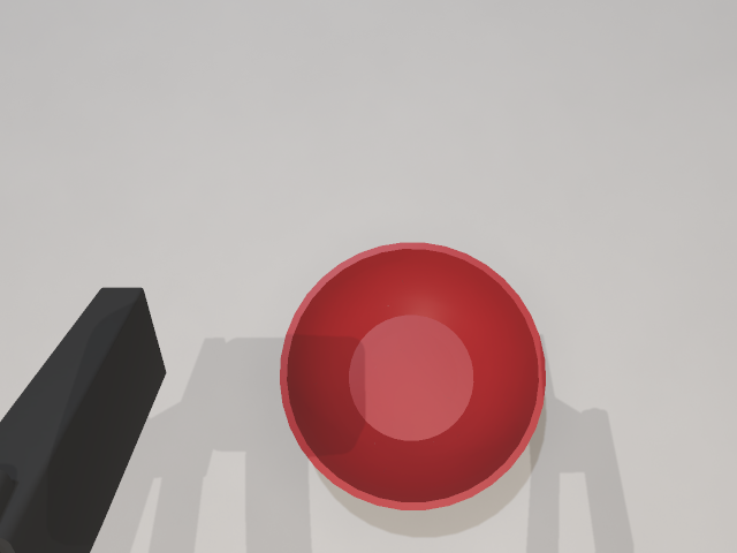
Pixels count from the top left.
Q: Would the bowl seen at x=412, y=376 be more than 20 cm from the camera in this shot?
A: yes
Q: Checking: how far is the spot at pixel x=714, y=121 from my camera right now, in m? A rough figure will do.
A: approx. 0.33 m
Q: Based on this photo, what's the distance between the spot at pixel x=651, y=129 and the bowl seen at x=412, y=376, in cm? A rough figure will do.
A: approx. 18 cm
